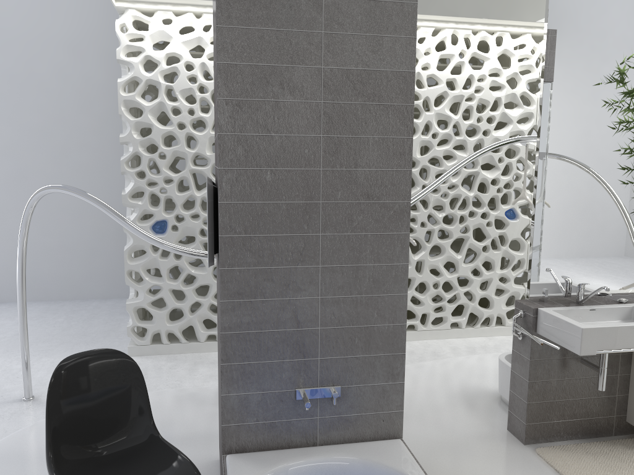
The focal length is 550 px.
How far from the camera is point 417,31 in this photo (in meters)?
5.25

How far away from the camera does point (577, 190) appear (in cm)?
327

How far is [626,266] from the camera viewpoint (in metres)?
3.41

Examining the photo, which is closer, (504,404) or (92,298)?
(504,404)

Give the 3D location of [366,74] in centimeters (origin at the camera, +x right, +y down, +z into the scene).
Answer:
(20, -66, 221)

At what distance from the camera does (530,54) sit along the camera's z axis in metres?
5.48

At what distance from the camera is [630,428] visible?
3.44 meters

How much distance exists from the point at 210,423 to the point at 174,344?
1.80 metres

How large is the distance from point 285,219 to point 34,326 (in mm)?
4900

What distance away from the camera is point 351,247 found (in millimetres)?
2294

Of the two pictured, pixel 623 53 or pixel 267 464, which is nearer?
pixel 267 464

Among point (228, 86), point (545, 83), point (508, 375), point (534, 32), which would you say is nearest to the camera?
point (228, 86)

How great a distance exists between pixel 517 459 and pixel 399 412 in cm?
116

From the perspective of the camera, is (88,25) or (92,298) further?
(92,298)

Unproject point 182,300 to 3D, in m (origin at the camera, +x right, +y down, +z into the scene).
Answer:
(-1.27, 0.60, 5.19)

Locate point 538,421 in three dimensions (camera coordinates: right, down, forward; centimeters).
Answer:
(133, 111, 330)

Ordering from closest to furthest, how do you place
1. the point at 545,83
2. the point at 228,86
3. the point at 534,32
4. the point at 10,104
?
the point at 228,86
the point at 545,83
the point at 534,32
the point at 10,104

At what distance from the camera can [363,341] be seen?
7.75 ft

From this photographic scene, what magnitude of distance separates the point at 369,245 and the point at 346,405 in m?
0.71

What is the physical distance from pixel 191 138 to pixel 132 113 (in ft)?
3.79

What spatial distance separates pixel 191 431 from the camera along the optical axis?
343 cm

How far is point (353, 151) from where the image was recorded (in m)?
2.24

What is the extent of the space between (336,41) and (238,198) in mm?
733
